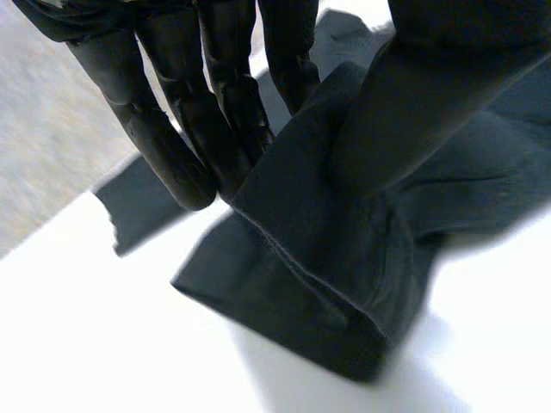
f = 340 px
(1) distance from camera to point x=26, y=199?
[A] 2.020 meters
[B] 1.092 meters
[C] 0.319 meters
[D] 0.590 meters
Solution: [D] 0.590 meters
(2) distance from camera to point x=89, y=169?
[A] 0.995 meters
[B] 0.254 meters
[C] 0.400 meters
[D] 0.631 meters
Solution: [D] 0.631 meters
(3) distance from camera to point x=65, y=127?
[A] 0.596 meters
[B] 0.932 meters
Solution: [A] 0.596 meters
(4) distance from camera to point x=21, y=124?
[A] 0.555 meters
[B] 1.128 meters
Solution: [A] 0.555 meters
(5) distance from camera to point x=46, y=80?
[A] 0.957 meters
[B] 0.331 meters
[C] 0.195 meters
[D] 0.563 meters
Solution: [D] 0.563 meters
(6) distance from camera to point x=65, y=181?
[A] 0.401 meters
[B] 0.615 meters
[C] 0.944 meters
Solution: [B] 0.615 meters
